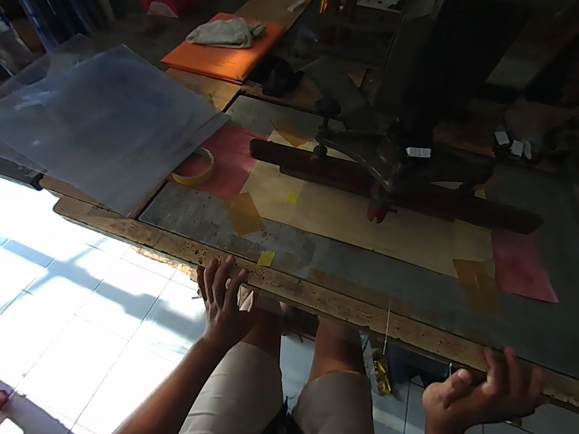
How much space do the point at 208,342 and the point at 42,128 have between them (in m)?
0.50

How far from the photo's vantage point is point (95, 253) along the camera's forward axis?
1360 millimetres

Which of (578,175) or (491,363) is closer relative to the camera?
(491,363)

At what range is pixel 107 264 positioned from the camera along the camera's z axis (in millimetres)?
1333

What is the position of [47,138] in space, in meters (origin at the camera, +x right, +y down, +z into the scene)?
(-0.459, -0.149, 0.475)

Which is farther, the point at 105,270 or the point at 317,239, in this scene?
the point at 105,270

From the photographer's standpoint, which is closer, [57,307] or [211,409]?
[211,409]

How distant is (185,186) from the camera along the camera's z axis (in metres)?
0.47

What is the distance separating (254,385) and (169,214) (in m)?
0.40

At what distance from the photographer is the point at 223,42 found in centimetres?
72.1

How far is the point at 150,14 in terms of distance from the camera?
2.854ft

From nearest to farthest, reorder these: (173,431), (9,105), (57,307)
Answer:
(173,431) → (9,105) → (57,307)

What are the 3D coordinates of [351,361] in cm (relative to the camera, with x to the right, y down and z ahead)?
(14.2, 33.3, 57.7)

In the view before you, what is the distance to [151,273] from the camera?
1.30 m

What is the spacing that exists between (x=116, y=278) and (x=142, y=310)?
248mm

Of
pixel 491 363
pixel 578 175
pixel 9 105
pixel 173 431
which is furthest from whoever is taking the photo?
pixel 578 175

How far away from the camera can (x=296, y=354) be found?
1.10 metres

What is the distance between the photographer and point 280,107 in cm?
62.4

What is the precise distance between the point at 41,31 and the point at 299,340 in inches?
88.93

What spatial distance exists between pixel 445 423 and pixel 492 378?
0.336ft

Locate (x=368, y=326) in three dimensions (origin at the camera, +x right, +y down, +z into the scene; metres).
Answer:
(0.113, 0.157, 0.358)

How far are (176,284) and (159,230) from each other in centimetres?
97.5

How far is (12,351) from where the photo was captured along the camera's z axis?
1.10m
